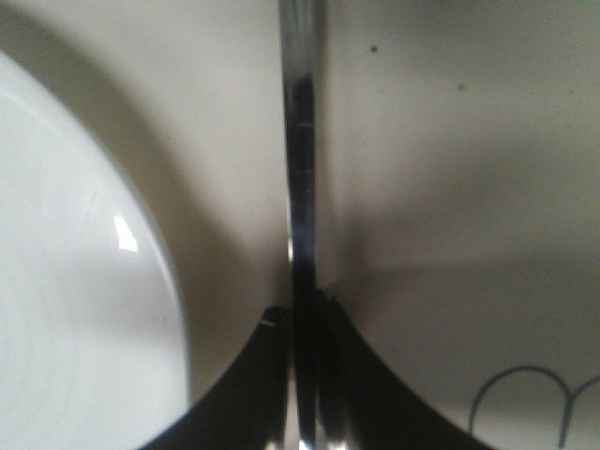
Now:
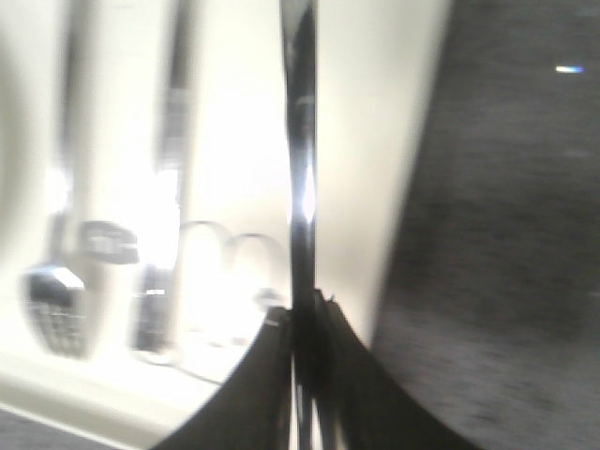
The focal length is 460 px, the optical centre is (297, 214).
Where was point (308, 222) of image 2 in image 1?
moved
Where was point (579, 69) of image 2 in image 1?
out of view
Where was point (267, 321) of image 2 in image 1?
on the gripper
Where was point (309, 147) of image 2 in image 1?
moved
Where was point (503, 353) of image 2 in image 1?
out of view
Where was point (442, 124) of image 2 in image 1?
out of view
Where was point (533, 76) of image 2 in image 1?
out of view
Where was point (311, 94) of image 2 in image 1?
moved
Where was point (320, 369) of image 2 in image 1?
on the gripper
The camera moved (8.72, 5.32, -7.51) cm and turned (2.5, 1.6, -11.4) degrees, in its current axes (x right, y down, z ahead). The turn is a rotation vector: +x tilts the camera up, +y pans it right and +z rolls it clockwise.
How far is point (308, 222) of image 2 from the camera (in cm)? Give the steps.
In image 1: it moved, so can't triangulate
Estimated depth ≈ 11.7 cm
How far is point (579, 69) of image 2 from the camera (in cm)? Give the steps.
In image 1: out of view, so can't triangulate
Estimated depth ≈ 17.4 cm
